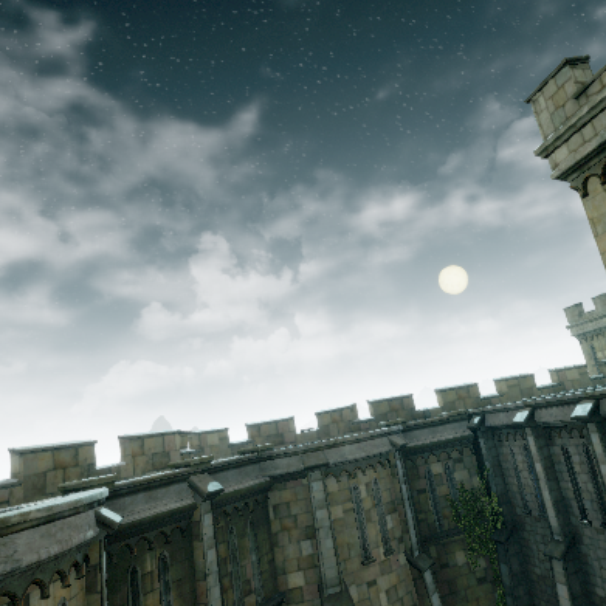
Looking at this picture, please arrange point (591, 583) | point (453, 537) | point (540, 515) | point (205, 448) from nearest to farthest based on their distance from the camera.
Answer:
point (591, 583) → point (540, 515) → point (453, 537) → point (205, 448)

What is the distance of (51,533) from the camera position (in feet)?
29.3

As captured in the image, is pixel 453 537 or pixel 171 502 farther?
pixel 453 537

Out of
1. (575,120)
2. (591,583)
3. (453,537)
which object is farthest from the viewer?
(453,537)

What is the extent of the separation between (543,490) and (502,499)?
9.97ft

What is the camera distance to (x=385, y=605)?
56.8 ft

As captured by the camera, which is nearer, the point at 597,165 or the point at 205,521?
the point at 597,165

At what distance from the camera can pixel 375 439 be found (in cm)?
1909

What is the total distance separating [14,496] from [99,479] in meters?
3.95

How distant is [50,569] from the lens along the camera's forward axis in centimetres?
902

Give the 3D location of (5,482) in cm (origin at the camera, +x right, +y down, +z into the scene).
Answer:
(-813, 492, 1438)

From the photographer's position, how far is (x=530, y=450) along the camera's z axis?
721 inches

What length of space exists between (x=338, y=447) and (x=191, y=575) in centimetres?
623

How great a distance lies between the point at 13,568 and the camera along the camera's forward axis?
26.5 feet

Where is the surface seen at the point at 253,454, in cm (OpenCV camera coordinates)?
(-163, 515, 1725)

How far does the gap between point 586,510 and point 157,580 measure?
13.7m

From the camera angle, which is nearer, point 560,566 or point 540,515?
point 560,566

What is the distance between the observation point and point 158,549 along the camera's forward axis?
534 inches

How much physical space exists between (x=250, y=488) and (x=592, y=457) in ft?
37.0

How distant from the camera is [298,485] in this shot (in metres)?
17.7

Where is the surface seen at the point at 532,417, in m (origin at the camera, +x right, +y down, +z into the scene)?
(8.56, 4.24, 18.13)

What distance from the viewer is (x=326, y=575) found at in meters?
16.7

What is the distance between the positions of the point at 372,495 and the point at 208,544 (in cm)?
663
